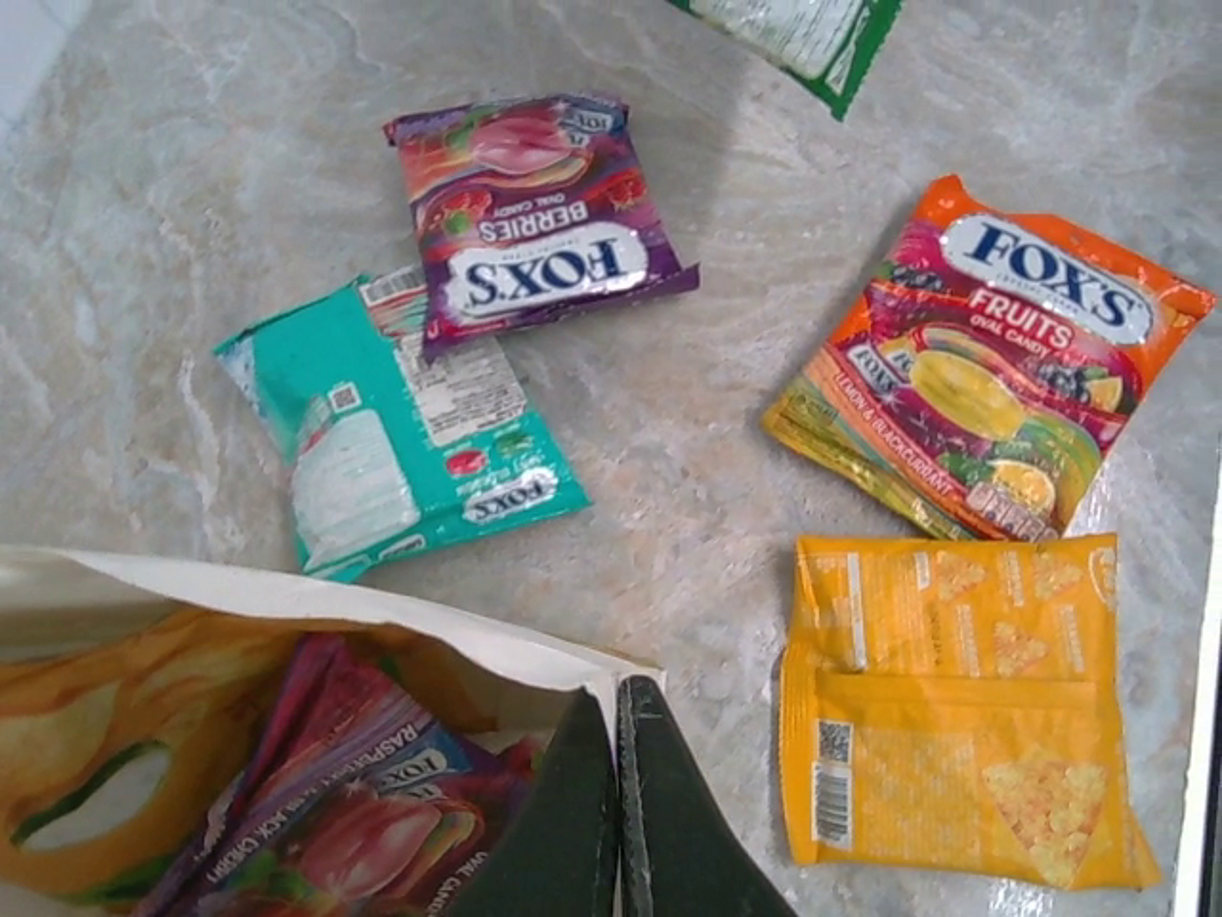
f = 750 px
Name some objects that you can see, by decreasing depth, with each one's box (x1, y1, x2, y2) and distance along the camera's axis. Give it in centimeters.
1. purple candy packet: [384, 94, 699, 359]; 36.5 cm
2. green packet: [216, 267, 590, 581]; 33.9 cm
3. orange candy packet: [764, 176, 1216, 541]; 32.7 cm
4. yellow snack packet: [792, 535, 1117, 686]; 29.9 cm
5. orange candy packet: [779, 535, 1161, 888]; 28.4 cm
6. yellow snack packet: [781, 646, 1159, 888]; 27.2 cm

